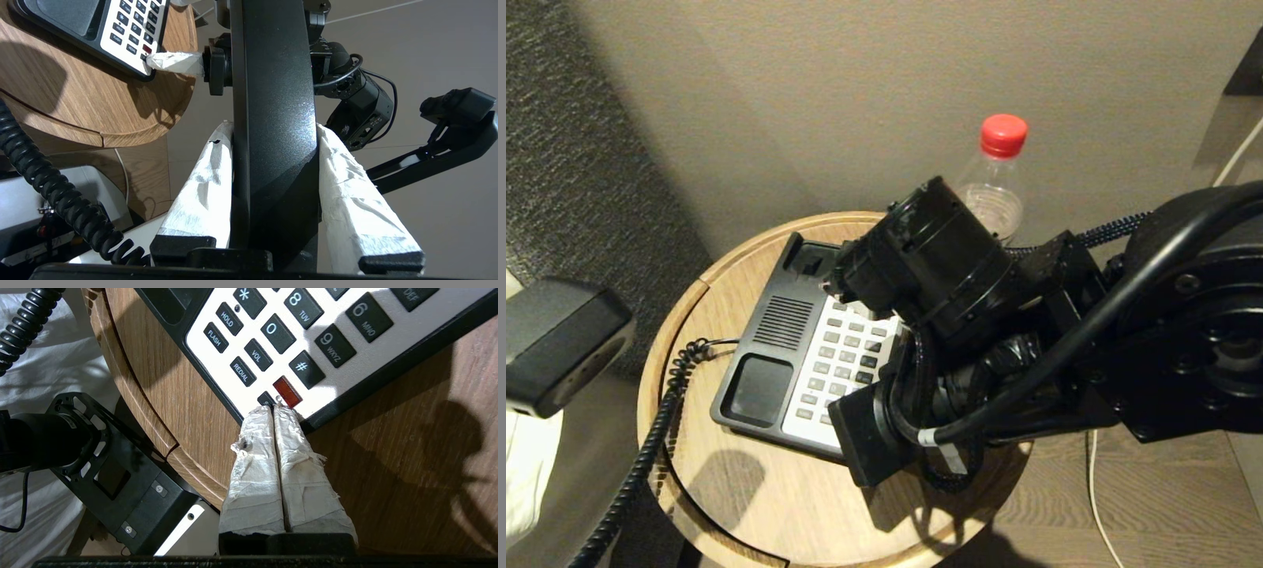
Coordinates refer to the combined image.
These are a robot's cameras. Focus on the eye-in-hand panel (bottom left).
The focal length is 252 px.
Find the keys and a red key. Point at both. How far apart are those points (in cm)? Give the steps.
Keys: at (279, 335), depth ≈ 10.9 cm
Red key: at (287, 392), depth ≈ 11.8 cm
Gap in the image plane ≈ 2.4 cm
Depth gap = 11.8 - 10.9 = 0.9 cm
Total distance = sqrt(gap in the image plane^2 + depth gap^2) = sqrt(2.4^2 + 0.9^2) = 2.6 cm
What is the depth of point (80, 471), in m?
0.434
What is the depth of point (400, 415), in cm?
13.3
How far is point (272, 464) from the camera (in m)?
0.086
